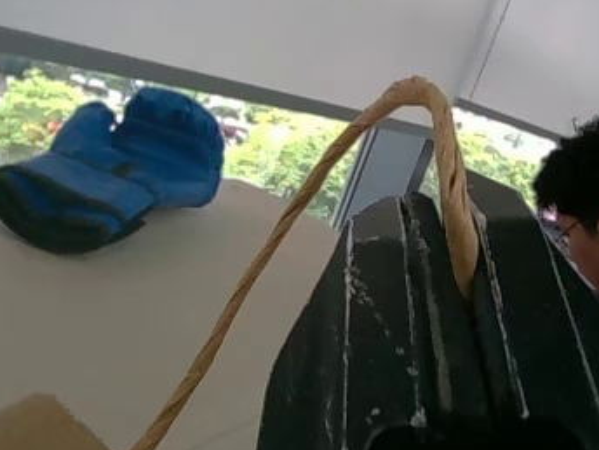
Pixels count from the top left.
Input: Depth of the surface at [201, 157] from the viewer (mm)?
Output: 714 millimetres
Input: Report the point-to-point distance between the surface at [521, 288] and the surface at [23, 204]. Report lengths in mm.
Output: 520 millimetres
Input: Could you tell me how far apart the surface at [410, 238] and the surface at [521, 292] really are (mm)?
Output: 14 millimetres
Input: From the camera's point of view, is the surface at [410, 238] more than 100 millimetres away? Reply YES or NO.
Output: NO
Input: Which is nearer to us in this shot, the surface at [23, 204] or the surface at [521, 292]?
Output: The surface at [521, 292]
